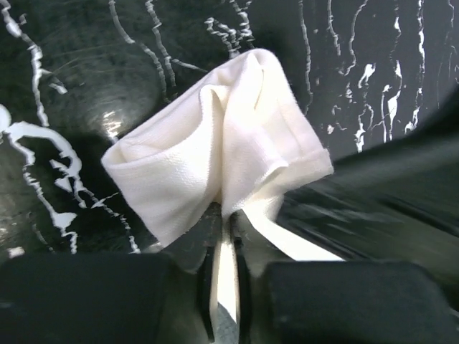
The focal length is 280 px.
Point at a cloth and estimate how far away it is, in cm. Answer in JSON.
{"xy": [234, 143], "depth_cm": 11.7}
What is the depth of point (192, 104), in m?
0.12
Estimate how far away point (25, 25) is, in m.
0.10
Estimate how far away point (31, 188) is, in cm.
10.8
